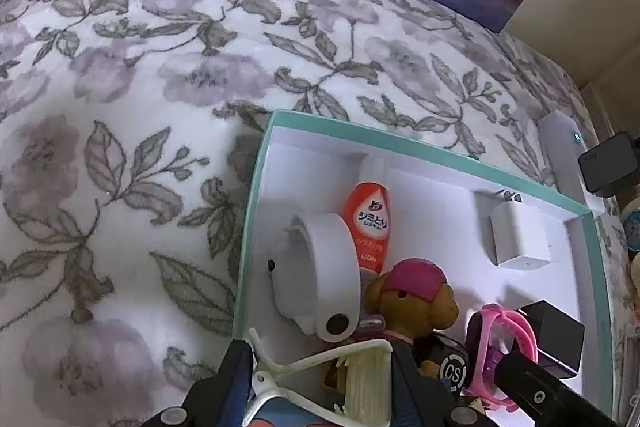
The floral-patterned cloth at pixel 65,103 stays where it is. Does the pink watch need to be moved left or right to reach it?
Left
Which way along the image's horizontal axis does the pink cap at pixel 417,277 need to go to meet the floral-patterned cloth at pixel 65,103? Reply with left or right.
Left
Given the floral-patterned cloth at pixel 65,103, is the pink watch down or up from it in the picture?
Down
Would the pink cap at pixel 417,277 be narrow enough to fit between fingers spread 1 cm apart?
No
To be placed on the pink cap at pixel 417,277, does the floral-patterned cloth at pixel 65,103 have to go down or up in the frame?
Down
